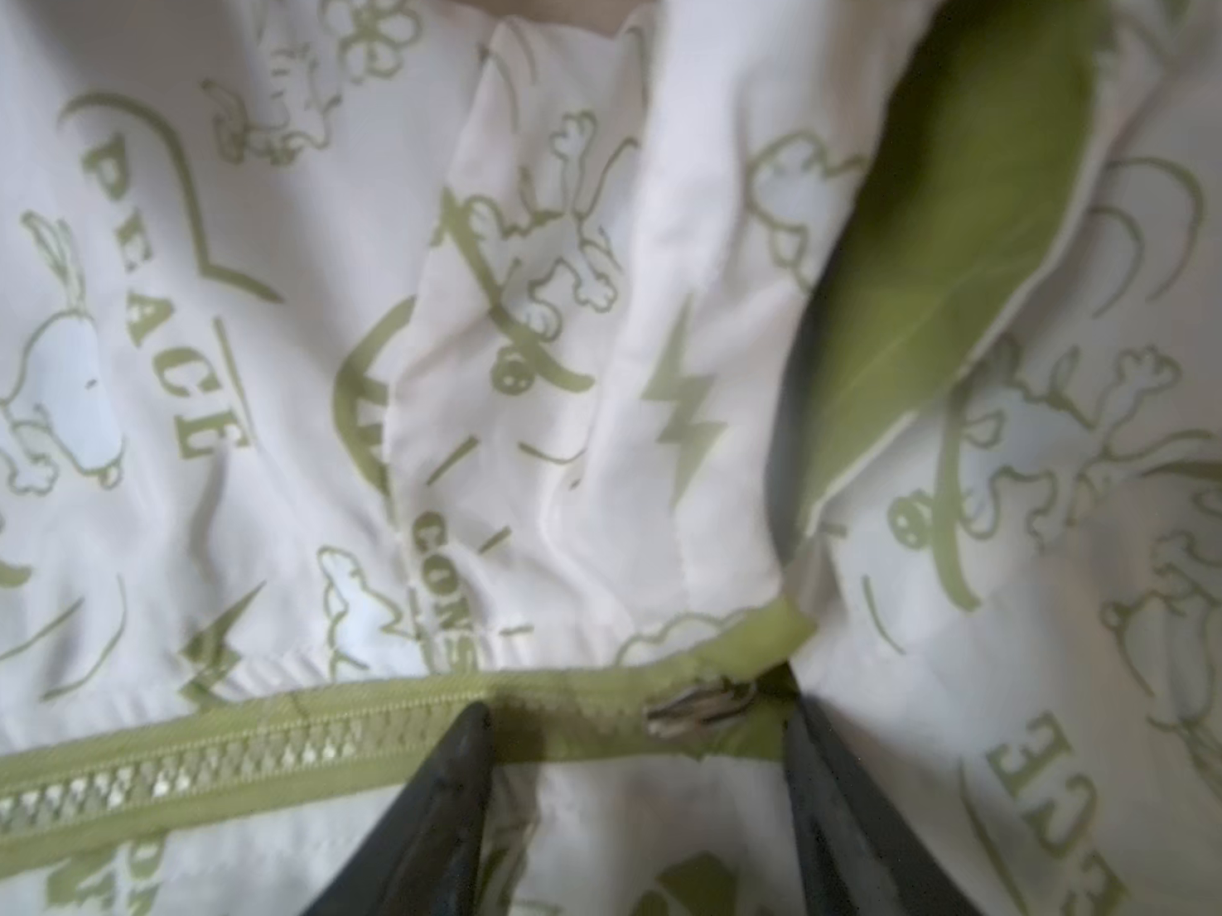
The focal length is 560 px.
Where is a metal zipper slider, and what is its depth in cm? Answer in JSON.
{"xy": [716, 700], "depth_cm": 9.6}
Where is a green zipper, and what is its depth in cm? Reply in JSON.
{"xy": [163, 776], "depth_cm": 9.1}
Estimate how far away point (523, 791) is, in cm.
9.5
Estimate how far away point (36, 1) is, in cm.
7.3
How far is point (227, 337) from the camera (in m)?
0.084
